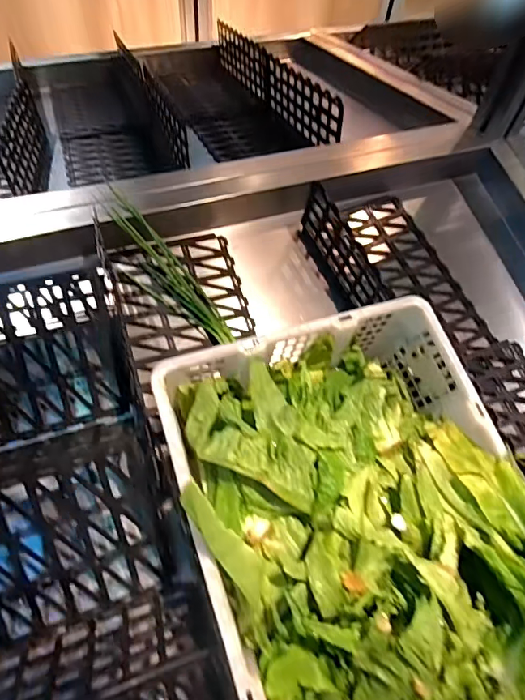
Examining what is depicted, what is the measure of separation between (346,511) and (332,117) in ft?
2.35

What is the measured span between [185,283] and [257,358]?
247 mm

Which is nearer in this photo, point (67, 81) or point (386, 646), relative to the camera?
point (386, 646)

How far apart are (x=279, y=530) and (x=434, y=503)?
0.16 meters

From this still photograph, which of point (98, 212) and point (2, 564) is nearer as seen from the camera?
point (2, 564)

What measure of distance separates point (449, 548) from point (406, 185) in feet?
2.14

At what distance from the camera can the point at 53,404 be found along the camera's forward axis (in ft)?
2.00

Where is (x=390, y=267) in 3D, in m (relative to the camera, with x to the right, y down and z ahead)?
(0.216, -0.138, 0.779)

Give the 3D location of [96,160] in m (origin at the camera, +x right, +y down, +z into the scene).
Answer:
(-0.336, -0.385, 0.941)

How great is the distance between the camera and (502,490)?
1.549ft

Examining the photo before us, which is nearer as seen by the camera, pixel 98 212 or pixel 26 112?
pixel 98 212

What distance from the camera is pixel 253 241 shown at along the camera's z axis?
2.608ft

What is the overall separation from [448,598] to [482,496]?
0.370 feet

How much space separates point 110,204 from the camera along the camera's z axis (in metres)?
0.69

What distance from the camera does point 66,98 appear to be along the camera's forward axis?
1.21 meters

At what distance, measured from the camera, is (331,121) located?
0.86 m

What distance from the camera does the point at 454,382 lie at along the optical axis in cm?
54.7

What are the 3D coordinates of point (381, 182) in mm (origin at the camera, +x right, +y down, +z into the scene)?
(222, -312, 867)

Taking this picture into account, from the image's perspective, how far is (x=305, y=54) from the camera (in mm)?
1423

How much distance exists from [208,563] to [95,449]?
0.19m

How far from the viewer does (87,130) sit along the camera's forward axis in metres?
1.03

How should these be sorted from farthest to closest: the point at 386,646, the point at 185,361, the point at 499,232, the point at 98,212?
the point at 499,232 → the point at 98,212 → the point at 185,361 → the point at 386,646

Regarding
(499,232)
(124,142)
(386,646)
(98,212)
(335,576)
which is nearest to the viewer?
(386,646)
